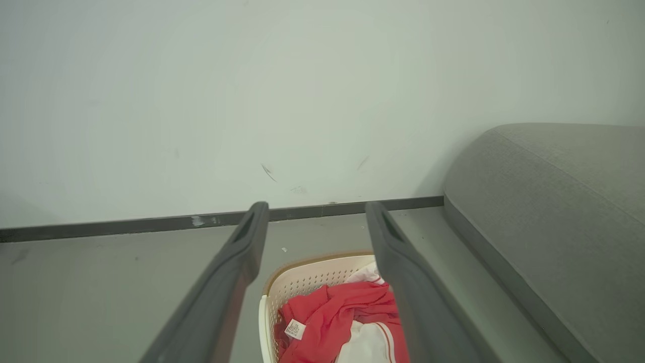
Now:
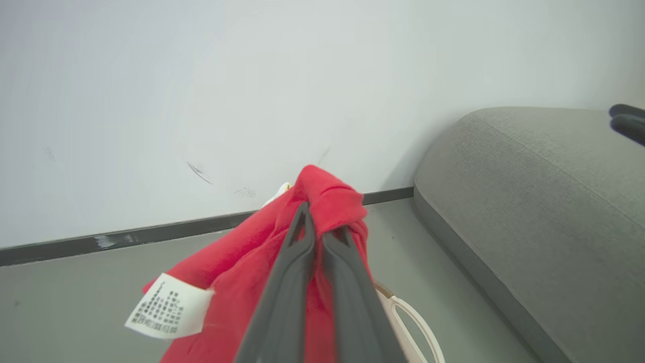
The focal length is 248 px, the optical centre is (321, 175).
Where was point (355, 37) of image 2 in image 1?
[386, 71]
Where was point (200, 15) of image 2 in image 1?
[281, 63]
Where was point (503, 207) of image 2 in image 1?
[517, 206]
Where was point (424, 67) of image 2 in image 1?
[445, 91]
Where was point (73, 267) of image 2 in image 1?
[175, 238]
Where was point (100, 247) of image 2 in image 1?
[193, 225]
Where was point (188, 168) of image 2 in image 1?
[261, 168]
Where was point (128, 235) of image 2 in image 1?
[213, 217]
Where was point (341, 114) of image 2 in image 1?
[376, 129]
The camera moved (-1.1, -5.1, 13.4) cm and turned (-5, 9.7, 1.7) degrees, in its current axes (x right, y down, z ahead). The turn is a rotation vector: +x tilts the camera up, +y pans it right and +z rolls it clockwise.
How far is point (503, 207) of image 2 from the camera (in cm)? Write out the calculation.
Same point in image 1: (517, 206)
Lens distortion: small
With the camera's turn undone = (517, 206) rotated by (5, -9.7, -1.7) degrees = (456, 177)
Shift in x = 456 - 503 = -47 px
Pixels from centre = 456 - 321 = 135 px
Depth = (focal length · move right - pixels from centre · move ahead) / shift = (248 · (-1.1) - 135 · 13.4) / (-47) = (-272.8 - 1809) / (-47) = -2081.8 / (-47) = 44.3 cm
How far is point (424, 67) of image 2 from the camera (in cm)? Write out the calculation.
Same point in image 1: (445, 91)
Lens distortion: small
With the camera's turn undone = (445, 91) rotated by (5, -9.7, -1.7) degrees = (397, 70)
Shift in x = 397 - 424 = -27 px
Pixels from centre = 397 - 321 = 76 px
Depth = (focal length · move right - pixels from centre · move ahead) / shift = (248 · (-1.1) - 76 · 13.4) / (-27) = (-272.8 - 1018.4) / (-27) = -1291.2 / (-27) = 47.8 cm
